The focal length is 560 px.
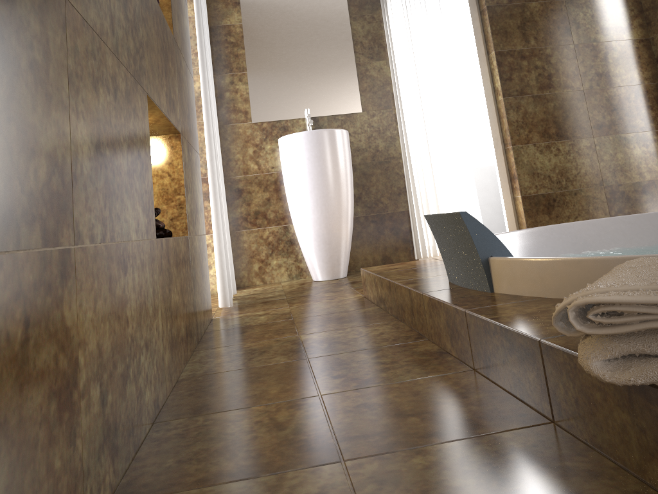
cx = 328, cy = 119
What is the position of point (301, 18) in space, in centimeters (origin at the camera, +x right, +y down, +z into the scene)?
(-20, -72, 397)

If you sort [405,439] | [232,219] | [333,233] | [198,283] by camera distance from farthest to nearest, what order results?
[232,219] > [333,233] > [198,283] > [405,439]

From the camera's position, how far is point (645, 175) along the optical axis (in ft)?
13.3

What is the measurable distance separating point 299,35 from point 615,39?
2.42 meters

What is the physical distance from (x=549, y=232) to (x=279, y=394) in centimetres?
168

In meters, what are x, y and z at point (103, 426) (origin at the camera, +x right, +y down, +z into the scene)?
(-0.32, 0.44, 0.79)

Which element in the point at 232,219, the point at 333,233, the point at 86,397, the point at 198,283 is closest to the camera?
the point at 86,397

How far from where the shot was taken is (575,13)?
4249 mm

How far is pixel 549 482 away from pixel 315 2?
3.58 metres

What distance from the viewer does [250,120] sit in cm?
380

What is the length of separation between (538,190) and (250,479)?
3.53 metres

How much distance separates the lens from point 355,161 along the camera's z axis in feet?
12.6

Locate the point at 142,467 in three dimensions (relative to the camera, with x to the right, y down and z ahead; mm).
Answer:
(-299, 556, 888)

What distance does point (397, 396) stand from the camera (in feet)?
3.53

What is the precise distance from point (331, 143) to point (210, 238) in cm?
95

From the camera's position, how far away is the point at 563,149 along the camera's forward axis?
13.2 ft

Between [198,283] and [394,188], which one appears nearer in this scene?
[198,283]

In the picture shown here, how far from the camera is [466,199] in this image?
12.7 feet

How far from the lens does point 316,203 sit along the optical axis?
3.32 metres

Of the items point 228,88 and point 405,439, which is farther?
point 228,88

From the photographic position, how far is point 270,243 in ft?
12.0

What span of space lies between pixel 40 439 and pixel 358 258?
10.6 feet

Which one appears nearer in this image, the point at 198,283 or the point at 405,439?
the point at 405,439
